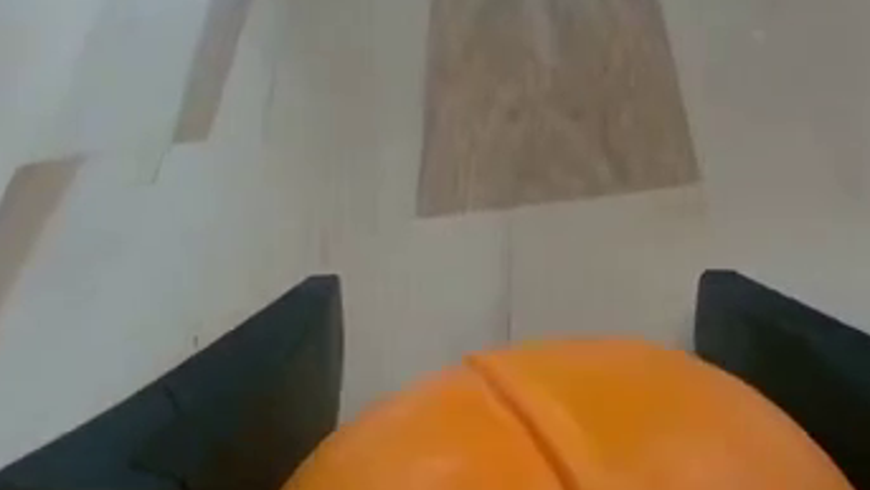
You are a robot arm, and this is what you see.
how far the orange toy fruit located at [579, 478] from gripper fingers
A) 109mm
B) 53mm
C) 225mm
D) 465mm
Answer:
B)
